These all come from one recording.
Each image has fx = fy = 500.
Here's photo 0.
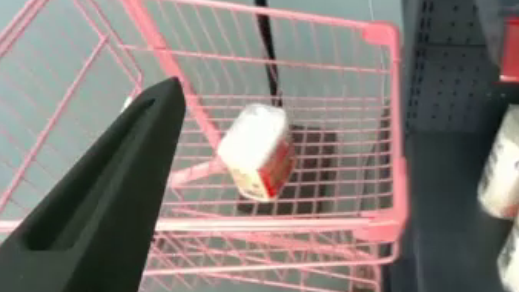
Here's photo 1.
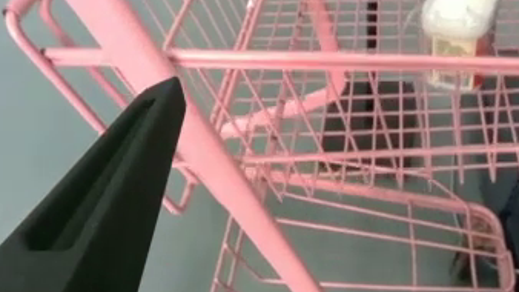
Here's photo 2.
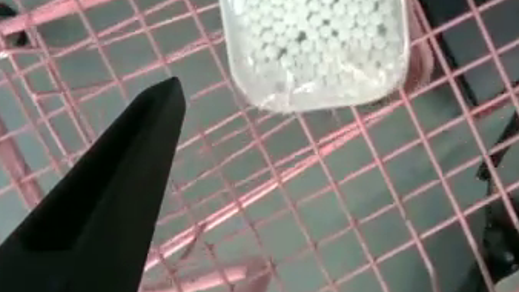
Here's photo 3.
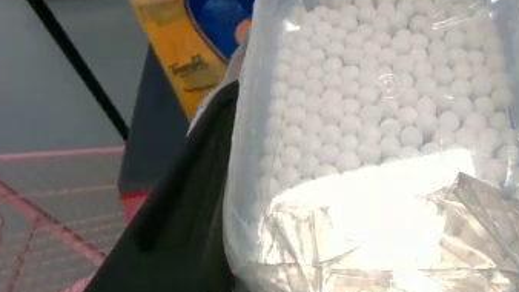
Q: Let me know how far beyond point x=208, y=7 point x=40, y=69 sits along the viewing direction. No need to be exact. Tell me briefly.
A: About 194 cm further away.
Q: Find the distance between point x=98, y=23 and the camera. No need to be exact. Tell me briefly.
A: Looks like 245 cm.
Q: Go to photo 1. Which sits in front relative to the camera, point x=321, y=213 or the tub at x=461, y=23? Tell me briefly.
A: Looks like the tub at x=461, y=23.
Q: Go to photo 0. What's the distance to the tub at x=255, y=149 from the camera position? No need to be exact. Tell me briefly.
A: Roughly 58 cm.
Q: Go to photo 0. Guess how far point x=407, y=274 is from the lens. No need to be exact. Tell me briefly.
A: Roughly 100 cm from the viewpoint.
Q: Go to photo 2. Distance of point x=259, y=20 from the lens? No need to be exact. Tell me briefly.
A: Depth: 16 cm.
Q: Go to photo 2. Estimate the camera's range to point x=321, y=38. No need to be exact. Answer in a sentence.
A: I'd say 16 cm.
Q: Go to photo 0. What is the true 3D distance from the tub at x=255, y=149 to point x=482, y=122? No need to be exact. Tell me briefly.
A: Best guess: 38 cm.
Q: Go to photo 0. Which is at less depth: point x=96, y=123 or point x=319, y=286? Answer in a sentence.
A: Point x=319, y=286 is closer.
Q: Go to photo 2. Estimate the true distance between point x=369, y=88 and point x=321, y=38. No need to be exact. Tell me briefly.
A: Roughly 2 cm.
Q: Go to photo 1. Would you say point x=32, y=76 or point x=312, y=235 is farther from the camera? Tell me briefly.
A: point x=32, y=76
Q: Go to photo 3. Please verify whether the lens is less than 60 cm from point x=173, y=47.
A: Yes
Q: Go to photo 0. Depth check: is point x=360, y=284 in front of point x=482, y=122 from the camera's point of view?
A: No
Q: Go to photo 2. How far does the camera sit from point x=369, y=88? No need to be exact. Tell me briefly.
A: 16 cm.
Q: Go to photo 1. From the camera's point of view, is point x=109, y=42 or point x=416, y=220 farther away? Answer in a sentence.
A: My answer is point x=416, y=220.
